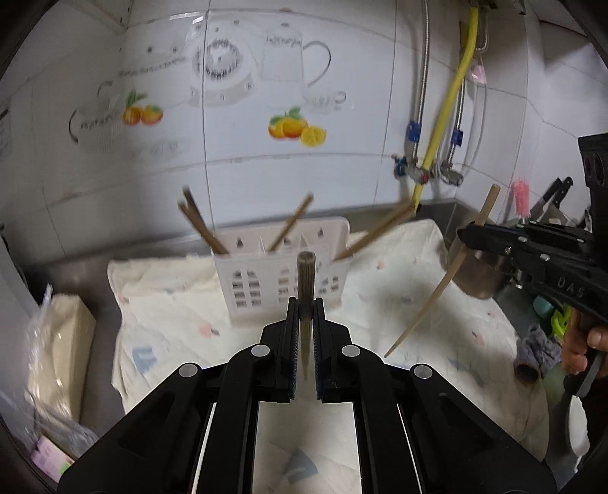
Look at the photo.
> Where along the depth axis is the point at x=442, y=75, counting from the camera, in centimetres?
About 35.5 centimetres.
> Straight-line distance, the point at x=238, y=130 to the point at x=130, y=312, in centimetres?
35.3 centimetres
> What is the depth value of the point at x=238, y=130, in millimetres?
The camera is 309 millimetres from the point at x=238, y=130.
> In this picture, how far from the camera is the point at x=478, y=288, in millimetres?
Close to 394 millimetres.
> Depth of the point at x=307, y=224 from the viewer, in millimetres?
It's 347 millimetres away.
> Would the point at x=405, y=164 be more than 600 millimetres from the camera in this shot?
no
